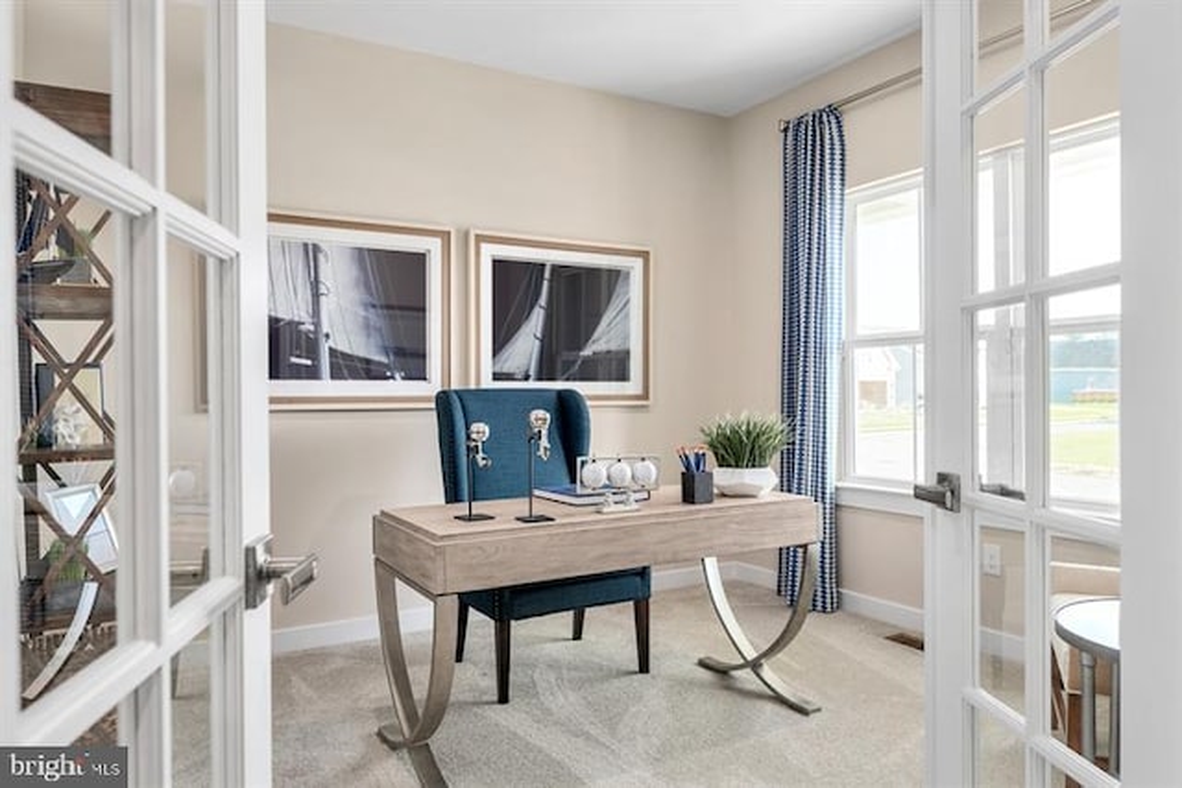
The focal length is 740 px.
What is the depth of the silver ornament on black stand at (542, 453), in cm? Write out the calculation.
Opposite edges: (532, 410), (535, 523)
Physical size ~ 35.9 cm
Size in the image = sqrt((535 - 532)**2 + (523 - 410)**2) = 113 px
Depth = focal length * physical size / size in the image = 740 * 35.9 / 113 = 235.1 cm
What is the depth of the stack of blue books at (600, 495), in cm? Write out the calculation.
Opposite edges: (535, 495), (651, 495)
Physical size ~ 39.9 cm
Size in the image = 651 - 535 = 116 px
Depth = focal length * physical size / size in the image = 740 * 39.9 / 116 = 254.5 cm
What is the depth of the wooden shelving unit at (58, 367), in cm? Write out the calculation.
Opposite edges: (62, 85), (69, 624)
Physical size ~ 36.2 cm
Size in the image = sqrt((69 - 62)**2 + (624 - 85)**2) = 539 px
Depth = focal length * physical size / size in the image = 740 * 36.2 / 539 = 49.7 cm
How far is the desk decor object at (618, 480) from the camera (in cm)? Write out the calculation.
Opposite edges: (578, 482), (657, 482)
Physical size ~ 26.6 cm
Size in the image = 657 - 578 = 79 px
Depth = focal length * physical size / size in the image = 740 * 26.6 / 79 = 249.2 cm
